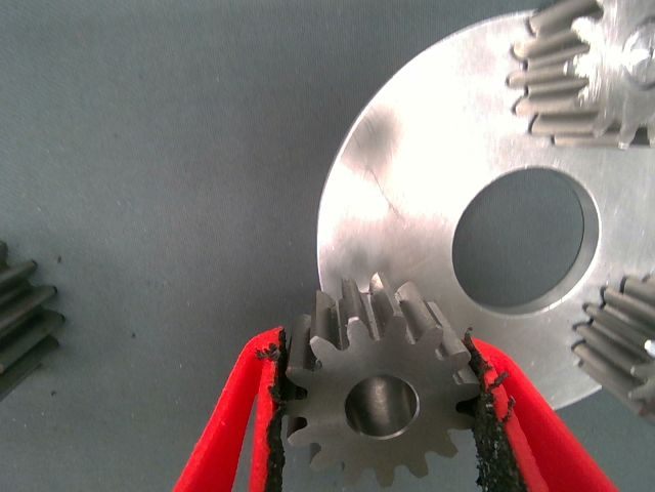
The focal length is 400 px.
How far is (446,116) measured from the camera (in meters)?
0.124

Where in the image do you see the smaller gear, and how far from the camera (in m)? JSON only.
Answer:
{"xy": [381, 387], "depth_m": 0.090}

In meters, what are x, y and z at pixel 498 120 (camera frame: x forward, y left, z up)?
(0.126, -0.052, 0.041)

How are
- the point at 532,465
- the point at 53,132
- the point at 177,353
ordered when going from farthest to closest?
the point at 177,353, the point at 53,132, the point at 532,465

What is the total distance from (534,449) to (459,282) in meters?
0.081

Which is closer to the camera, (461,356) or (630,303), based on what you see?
(461,356)

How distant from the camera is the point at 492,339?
0.148 m

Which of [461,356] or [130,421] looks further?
[130,421]

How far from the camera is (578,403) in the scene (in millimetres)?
166

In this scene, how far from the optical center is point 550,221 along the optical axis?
0.469ft

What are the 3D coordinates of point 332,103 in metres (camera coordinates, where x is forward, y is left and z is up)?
(0.125, 0.001, 0.046)

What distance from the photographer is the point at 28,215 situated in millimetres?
127

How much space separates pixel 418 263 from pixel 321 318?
60 mm

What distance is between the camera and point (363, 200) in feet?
0.424

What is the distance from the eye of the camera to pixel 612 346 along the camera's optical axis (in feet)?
0.447

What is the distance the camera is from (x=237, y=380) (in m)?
0.075

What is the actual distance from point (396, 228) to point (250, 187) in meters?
0.050

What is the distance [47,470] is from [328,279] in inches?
5.22
